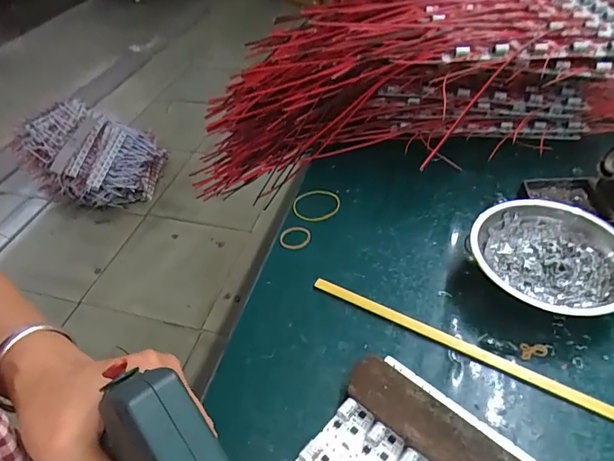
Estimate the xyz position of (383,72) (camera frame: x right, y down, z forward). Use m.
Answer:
(0.081, -0.168, 0.479)

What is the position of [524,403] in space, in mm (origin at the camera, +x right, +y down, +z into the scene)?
(157, 125, 317)

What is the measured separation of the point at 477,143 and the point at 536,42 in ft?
0.440

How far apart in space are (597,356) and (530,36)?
0.311 metres

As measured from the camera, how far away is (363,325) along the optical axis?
37.0 centimetres

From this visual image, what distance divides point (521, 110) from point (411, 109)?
0.123 meters

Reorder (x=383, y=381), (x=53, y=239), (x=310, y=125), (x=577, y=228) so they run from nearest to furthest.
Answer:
(x=383, y=381) → (x=577, y=228) → (x=310, y=125) → (x=53, y=239)

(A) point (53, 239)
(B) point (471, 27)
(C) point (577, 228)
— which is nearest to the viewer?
(C) point (577, 228)

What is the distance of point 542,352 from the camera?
0.343 metres

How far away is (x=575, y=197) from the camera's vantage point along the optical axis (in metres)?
0.462

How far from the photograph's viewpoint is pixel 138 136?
68.19 inches

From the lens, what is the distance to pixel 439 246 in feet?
1.411

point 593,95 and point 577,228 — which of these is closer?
point 577,228

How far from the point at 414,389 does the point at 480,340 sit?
0.090 m

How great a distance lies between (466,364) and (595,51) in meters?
0.346

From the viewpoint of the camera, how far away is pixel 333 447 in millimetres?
297

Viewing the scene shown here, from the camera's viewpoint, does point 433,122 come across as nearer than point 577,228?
No

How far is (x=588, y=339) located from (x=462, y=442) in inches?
6.12

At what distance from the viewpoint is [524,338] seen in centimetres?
35.2

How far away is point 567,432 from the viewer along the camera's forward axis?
0.991ft

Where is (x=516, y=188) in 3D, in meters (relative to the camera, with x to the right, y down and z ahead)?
(0.228, -0.045, 0.486)

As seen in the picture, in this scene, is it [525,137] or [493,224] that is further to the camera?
[525,137]

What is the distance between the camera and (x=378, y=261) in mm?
419
